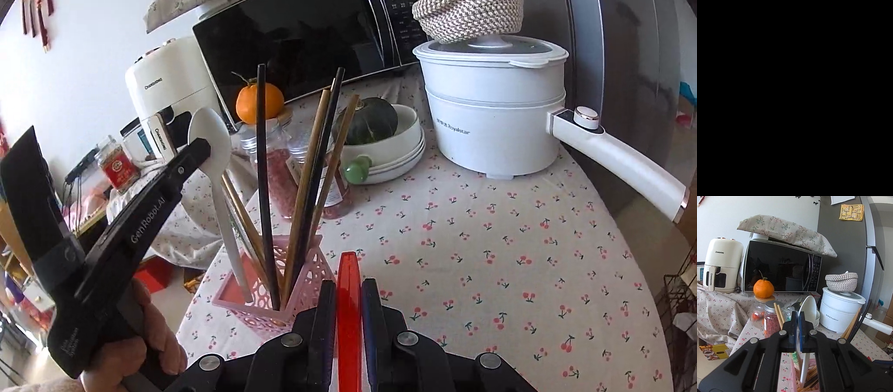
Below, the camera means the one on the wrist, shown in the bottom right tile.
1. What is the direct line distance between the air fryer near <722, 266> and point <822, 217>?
roughly 100.7 centimetres
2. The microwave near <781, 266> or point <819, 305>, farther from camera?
point <819, 305>
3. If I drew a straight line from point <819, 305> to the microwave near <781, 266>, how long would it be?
roughly 45.5 centimetres
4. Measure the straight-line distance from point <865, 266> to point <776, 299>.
roughly 59.9 centimetres
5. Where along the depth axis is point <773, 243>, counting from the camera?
roughly 39.0 centimetres
